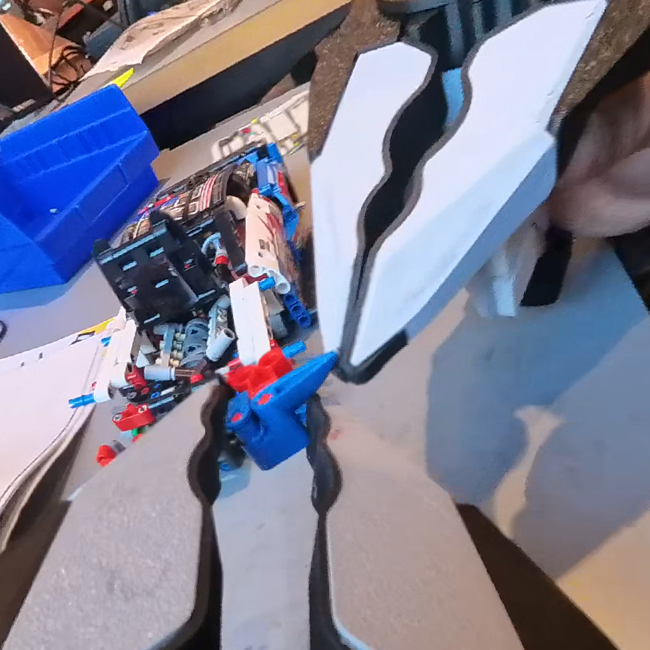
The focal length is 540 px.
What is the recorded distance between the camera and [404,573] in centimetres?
7.6

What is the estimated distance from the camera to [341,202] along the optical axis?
146 mm

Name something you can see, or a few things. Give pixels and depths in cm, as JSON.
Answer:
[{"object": "blue bin", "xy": [31, 210], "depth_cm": 79.1}]

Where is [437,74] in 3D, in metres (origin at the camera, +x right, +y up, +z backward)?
(0.027, 0.061, -0.164)

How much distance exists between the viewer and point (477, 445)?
0.211 metres

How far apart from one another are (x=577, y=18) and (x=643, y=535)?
0.138m

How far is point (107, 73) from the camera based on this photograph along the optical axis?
784 millimetres

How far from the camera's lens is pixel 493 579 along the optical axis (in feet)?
0.249

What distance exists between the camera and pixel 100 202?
22.50 inches

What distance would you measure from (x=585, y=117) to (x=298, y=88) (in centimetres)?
59.8

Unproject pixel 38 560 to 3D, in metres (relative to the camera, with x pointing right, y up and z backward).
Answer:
(-0.044, -0.036, -0.072)

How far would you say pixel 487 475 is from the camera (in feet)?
0.653

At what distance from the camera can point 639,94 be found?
19.4 centimetres
